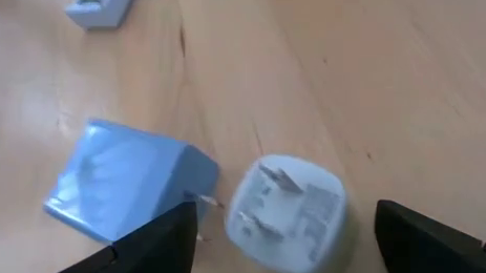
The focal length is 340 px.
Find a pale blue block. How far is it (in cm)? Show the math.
Position in the image: (134, 170)
Edges: (105, 241), (161, 135)
Size in the image = sqrt((161 - 105)^2 + (241 - 135)^2) = 120 px
True size ≈ 4.2 cm
Depth = focal length * true size / size in the image = 340 * 4.2 / 120 = 11.9 cm
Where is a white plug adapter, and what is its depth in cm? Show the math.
Position in the image: (286, 217)
Edges: (234, 193), (340, 235)
Size in the image = sqrt((340 - 234)^2 + (235 - 193)^2) = 114 px
True size ≈ 3.1 cm
Depth = focal length * true size / size in the image = 340 * 3.1 / 114 = 9.2 cm
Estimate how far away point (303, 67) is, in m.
0.148
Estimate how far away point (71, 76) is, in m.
0.211
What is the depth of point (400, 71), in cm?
13.0
